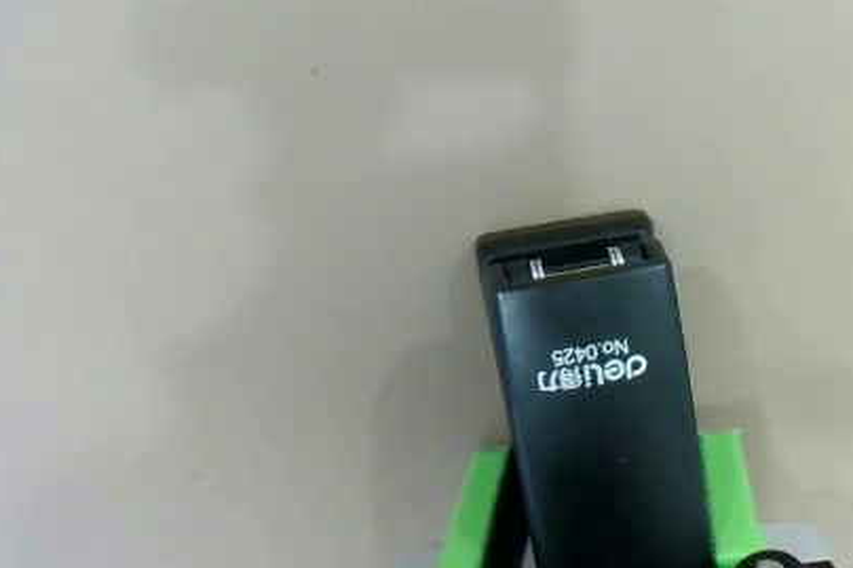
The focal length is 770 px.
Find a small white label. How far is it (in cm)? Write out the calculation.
Position in the image: (598, 362)
Endpoints: (537, 374), (641, 356)
Size in the image = √((641 − 537)² + (374 − 356)²) = 106 px
True size ≈ 1.5 cm
Distance = focal length × true size / size in the image = 770 × 1.5 / 106 = 10.9 cm
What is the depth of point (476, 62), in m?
0.13
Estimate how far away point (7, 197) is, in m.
0.13
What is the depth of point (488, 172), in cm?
14.0
